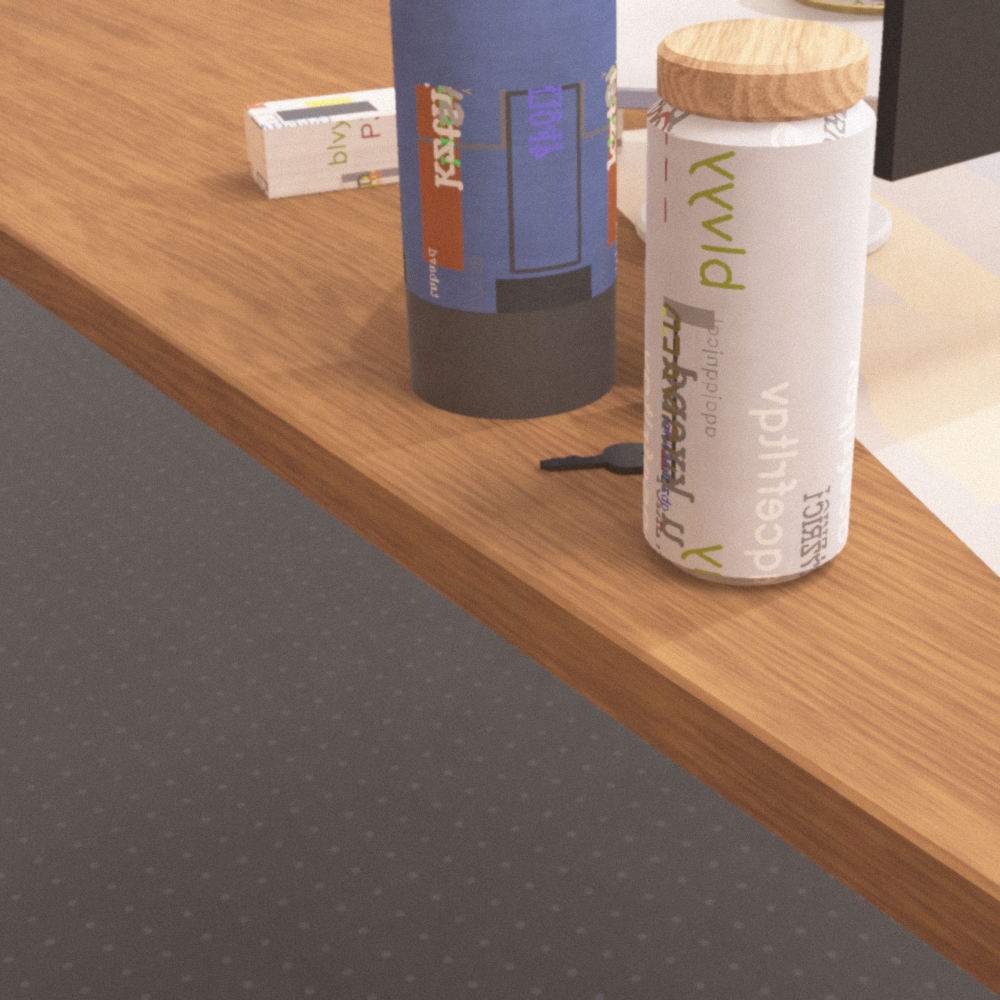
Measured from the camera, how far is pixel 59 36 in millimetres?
1197

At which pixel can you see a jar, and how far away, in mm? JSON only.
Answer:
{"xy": [754, 295], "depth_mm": 495}

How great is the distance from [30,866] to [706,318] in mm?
1049

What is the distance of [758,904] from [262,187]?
0.705 m

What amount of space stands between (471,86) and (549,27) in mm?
31

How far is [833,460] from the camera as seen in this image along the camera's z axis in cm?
52.7

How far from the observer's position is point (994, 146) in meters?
0.589

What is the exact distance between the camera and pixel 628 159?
922 millimetres

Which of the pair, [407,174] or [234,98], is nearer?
[407,174]

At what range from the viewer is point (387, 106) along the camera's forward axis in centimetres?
89.1

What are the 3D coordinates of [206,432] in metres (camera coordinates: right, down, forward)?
(-0.332, -0.076, 2.101)

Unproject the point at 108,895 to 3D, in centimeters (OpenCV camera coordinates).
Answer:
(-29.0, 29.3, 137.6)

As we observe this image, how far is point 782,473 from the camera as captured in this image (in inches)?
20.47

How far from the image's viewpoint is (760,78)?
47.1 centimetres

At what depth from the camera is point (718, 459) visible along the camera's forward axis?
520mm

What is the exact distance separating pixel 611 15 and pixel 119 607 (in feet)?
4.063

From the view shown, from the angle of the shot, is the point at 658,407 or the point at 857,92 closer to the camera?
the point at 857,92

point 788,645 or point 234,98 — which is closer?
point 788,645
